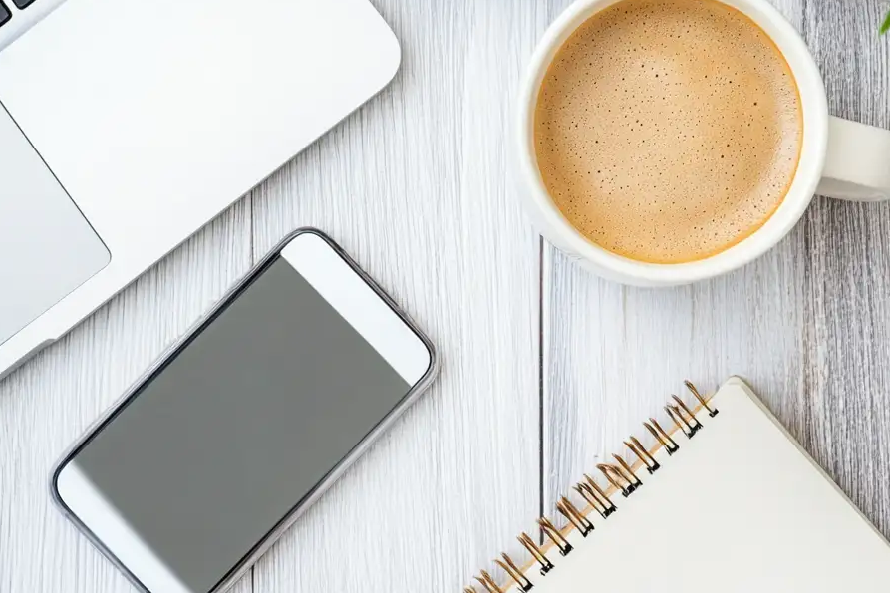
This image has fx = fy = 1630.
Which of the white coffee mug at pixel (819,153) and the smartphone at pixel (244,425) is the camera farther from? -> The smartphone is the more distant one.
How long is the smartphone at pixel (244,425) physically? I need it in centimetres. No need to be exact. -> That's around 14 cm.
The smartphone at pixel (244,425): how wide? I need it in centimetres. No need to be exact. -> 7 cm, roughly.
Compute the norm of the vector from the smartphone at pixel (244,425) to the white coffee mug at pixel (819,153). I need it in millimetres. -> My estimate is 223 mm.
